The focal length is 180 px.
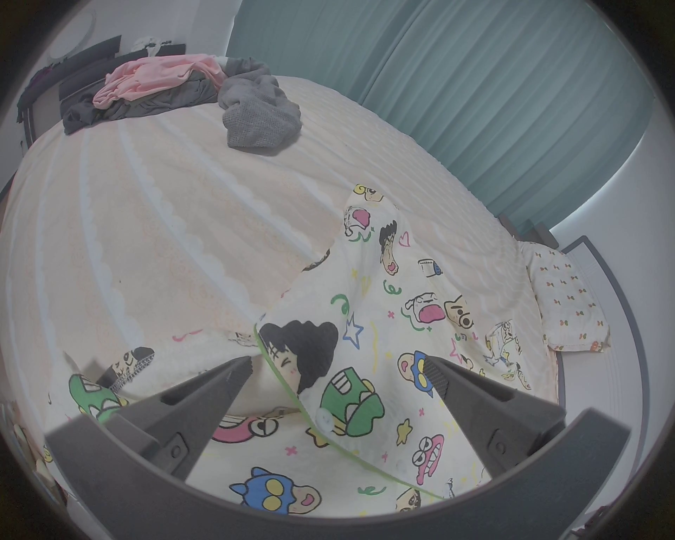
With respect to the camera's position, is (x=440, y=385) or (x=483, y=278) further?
(x=483, y=278)

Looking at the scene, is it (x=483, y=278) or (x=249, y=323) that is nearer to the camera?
(x=249, y=323)

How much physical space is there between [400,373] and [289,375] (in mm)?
103

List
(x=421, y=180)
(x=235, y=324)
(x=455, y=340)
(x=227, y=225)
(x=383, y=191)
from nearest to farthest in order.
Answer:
(x=235, y=324), (x=227, y=225), (x=455, y=340), (x=383, y=191), (x=421, y=180)

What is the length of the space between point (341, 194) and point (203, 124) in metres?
0.273

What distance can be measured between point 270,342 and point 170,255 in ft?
0.366

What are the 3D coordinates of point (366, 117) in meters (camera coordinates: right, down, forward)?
(0.134, -0.682, 0.661)

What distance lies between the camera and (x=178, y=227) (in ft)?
0.420

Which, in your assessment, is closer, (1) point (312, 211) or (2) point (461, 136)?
(1) point (312, 211)

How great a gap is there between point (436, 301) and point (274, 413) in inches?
7.87

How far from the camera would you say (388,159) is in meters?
0.425

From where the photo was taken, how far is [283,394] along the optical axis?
9.3cm

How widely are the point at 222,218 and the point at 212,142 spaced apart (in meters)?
0.162

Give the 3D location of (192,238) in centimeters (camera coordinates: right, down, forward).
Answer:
(-12.3, -2.7, 13.0)

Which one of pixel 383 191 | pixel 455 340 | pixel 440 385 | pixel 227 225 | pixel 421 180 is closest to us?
pixel 440 385

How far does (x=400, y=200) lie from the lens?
0.313 meters

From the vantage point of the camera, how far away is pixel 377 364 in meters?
0.138

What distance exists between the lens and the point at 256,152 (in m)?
0.218

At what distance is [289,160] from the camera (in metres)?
0.239

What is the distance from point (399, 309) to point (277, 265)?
0.125 m

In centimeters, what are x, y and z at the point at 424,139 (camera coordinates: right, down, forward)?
(60.5, -89.6, 100.5)

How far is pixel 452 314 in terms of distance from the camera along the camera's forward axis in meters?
0.194

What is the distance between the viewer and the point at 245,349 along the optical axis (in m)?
0.096
